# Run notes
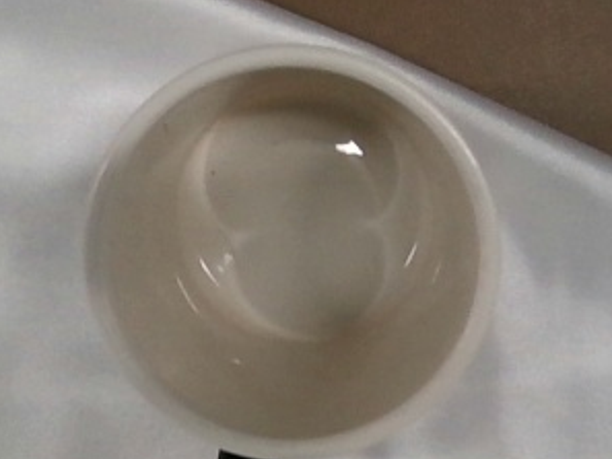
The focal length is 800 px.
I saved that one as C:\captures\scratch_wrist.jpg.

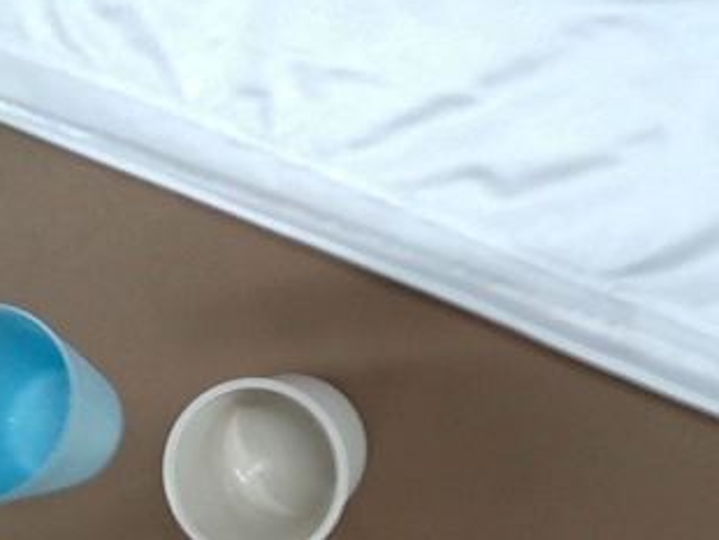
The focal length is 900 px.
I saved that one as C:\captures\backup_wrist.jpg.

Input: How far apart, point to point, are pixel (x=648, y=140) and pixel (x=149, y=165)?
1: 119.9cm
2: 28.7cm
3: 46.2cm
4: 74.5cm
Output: 2
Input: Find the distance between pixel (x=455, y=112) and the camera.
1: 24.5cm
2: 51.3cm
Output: 2
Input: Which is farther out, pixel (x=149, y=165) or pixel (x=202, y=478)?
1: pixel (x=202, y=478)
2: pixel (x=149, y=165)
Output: 2
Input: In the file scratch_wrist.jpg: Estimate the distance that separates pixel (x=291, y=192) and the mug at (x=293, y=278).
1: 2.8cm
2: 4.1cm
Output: 1
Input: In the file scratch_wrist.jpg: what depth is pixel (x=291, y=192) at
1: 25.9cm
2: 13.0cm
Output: 1
